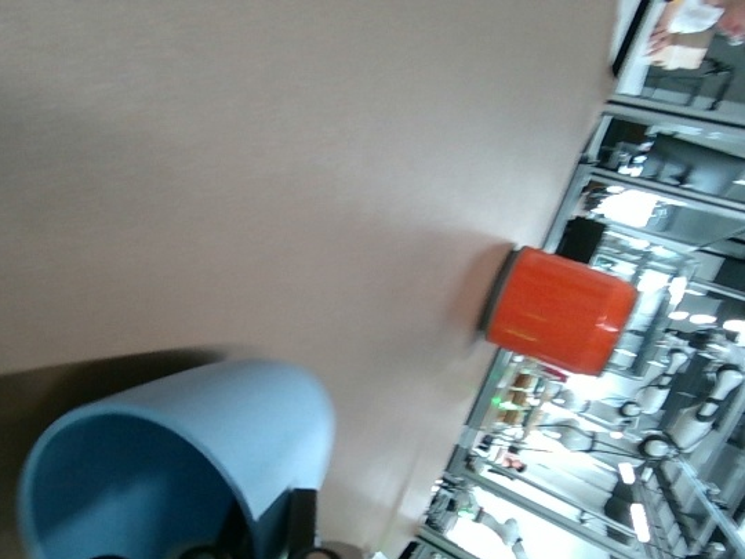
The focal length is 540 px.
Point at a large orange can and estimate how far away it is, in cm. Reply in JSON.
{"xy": [559, 311], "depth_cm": 84.6}
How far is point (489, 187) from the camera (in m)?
0.572
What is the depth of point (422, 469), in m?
1.022
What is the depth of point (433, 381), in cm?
74.4
